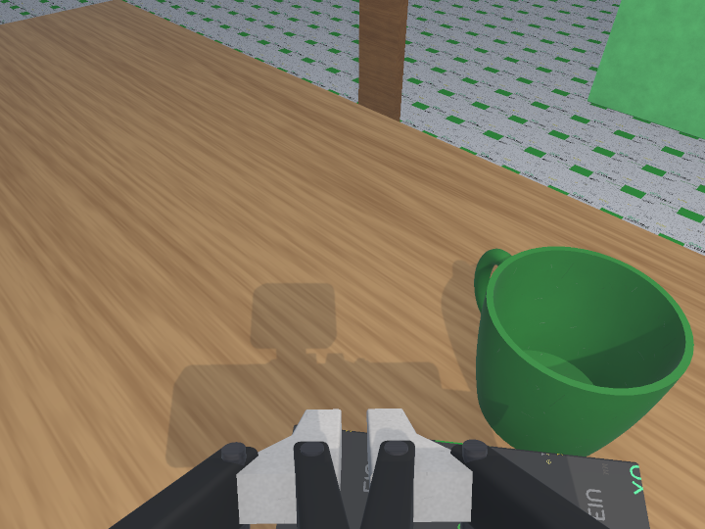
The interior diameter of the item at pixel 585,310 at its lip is 9.0 cm.
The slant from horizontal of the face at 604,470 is 15°.
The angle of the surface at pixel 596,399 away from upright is 1°.
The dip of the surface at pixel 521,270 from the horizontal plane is 88°.
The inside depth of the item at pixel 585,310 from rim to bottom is 8.1 cm.
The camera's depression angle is 43°.
